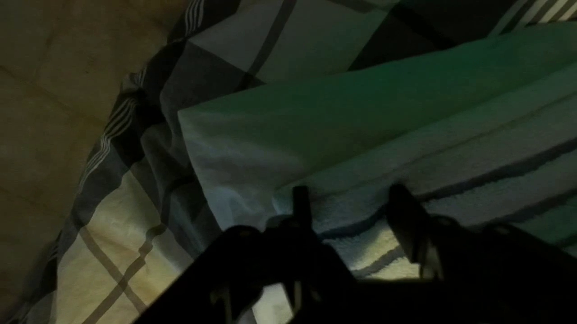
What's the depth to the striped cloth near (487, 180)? 15.9 cm.
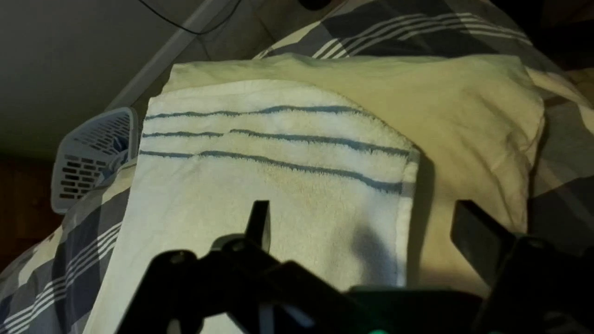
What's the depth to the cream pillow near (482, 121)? 25.5 cm.
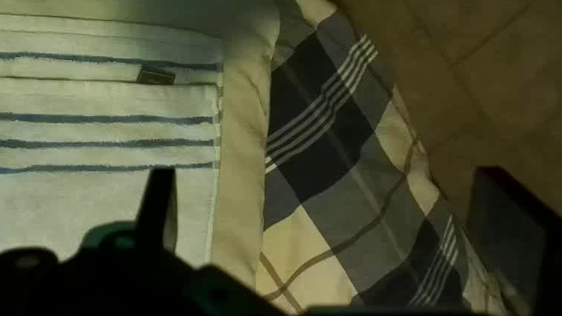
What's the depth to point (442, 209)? 80.8 cm.
